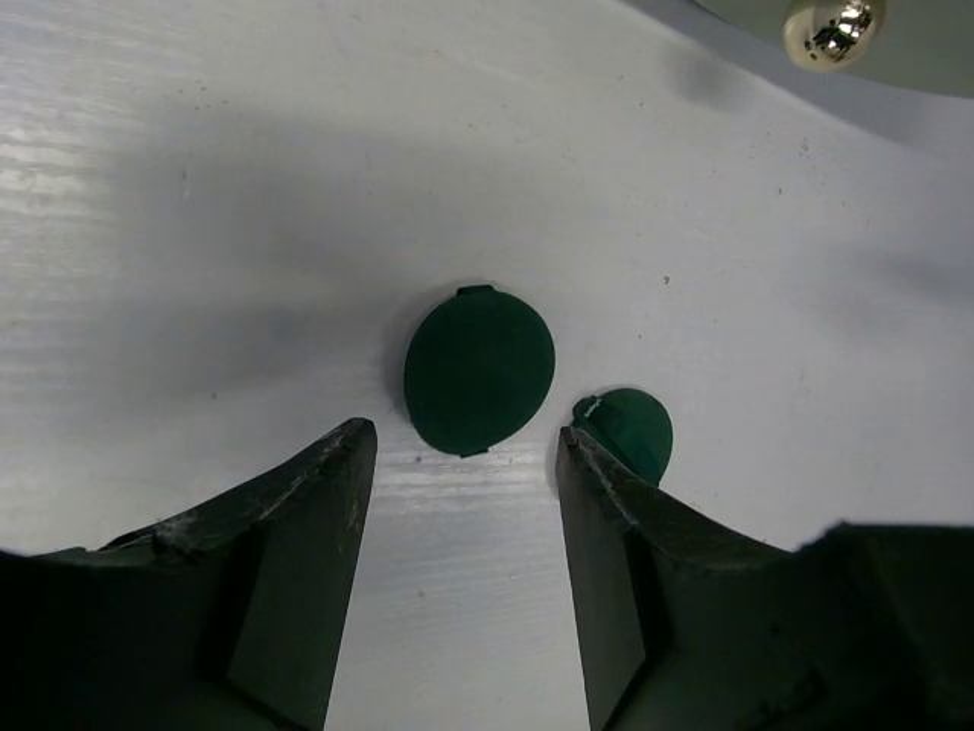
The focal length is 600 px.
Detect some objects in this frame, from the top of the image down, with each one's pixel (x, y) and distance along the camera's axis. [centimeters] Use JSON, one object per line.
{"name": "grey object with metal knob", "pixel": [921, 44], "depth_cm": 16.3}
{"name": "dark green round object", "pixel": [481, 364], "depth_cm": 18.6}
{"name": "dark green round object", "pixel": [630, 424], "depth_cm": 22.3}

